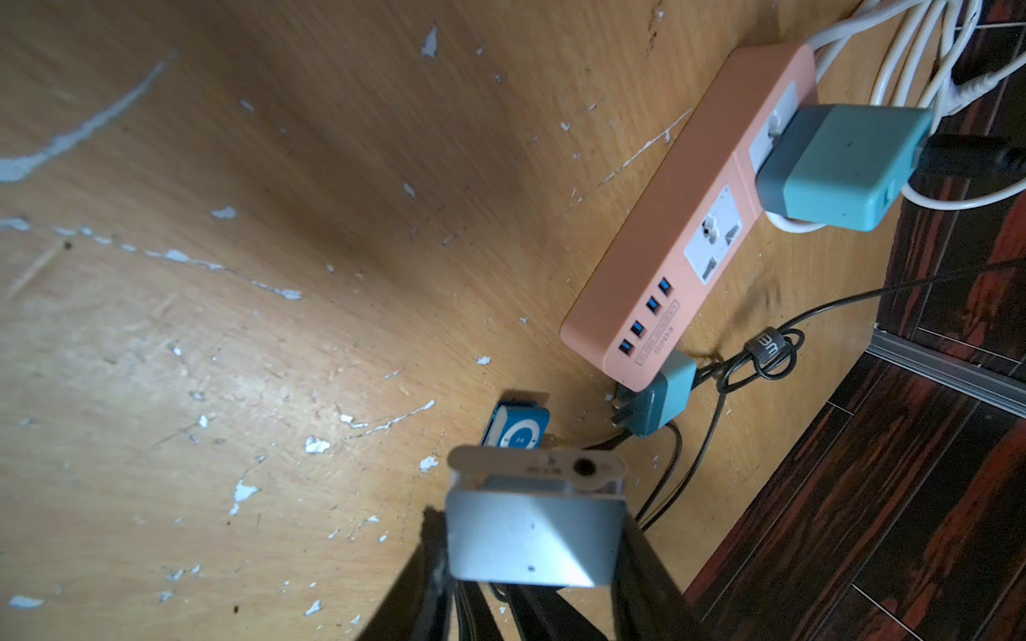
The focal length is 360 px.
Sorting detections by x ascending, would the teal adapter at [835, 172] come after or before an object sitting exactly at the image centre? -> after
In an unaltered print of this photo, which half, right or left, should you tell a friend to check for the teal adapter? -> right
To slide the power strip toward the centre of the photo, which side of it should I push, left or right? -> right
